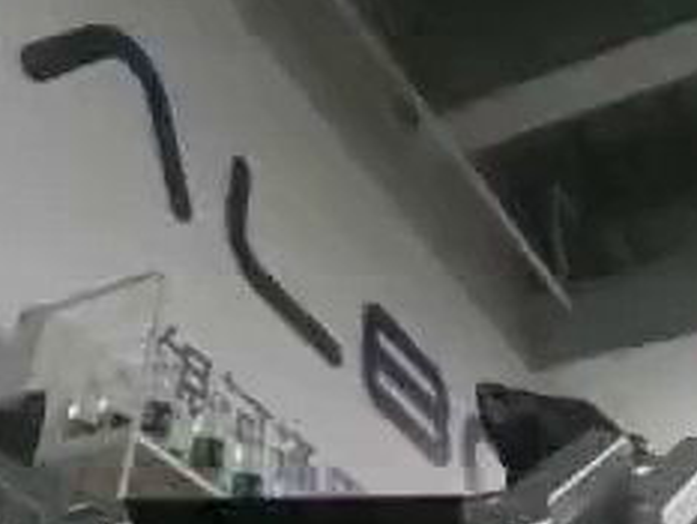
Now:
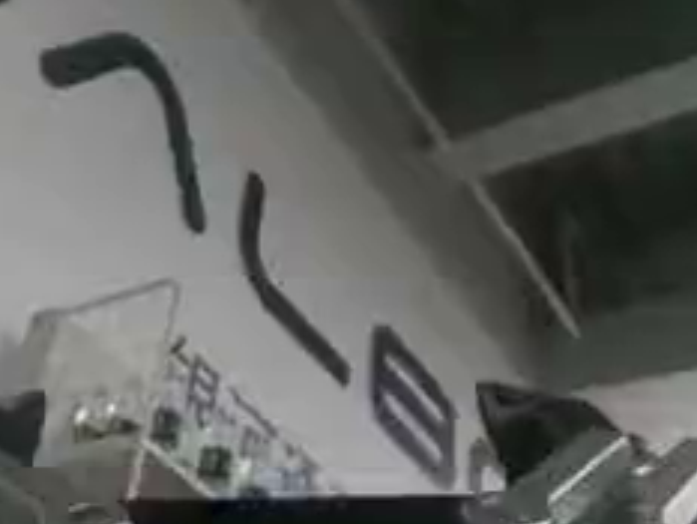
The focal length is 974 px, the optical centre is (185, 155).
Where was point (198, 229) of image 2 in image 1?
[185, 217]
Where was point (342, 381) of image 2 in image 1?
[333, 361]
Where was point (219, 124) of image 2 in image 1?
[203, 111]
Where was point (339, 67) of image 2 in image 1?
[323, 48]
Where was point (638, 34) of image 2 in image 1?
[620, 5]
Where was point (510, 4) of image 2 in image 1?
out of view
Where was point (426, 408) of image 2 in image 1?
[418, 384]
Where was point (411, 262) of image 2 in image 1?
[400, 240]
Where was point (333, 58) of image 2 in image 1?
[316, 39]
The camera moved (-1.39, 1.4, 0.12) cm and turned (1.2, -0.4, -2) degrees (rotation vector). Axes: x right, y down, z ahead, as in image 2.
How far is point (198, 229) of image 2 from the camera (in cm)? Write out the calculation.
In image 1: (185, 217)
Lens distortion: small
Without the rotation = (185, 217) rotated by (-1.2, 0.4, 2) degrees = (189, 238)
Parallax in x = 189 - 198 = -9 px, too small to triangulate
Estimated depth ≈ 155.1 cm
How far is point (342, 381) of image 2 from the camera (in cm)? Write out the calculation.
In image 1: (333, 361)
Lens distortion: small
Without the rotation = (333, 361) rotated by (-1.2, 0.4, 2) degrees = (333, 388)
Parallax in x = 333 - 342 = -9 px, too small to triangulate
Estimated depth ≈ 175.0 cm
